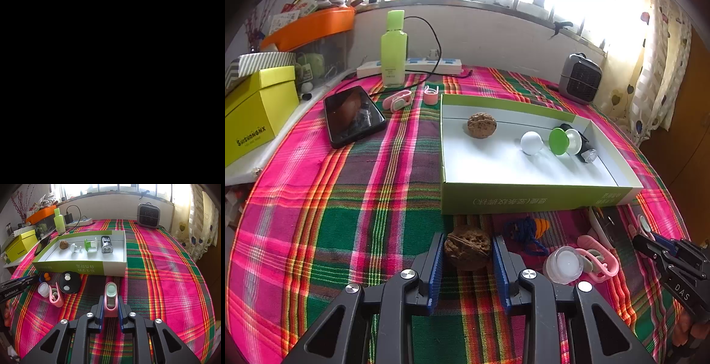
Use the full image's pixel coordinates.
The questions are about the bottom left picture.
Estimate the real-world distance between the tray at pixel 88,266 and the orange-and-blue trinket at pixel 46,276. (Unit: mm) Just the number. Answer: 105
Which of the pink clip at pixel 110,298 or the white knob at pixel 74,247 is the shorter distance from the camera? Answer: pink clip
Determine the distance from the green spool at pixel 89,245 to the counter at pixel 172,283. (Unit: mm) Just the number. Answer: 215
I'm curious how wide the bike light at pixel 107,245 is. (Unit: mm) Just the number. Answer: 26
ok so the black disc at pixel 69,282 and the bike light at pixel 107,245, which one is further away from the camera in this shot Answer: bike light
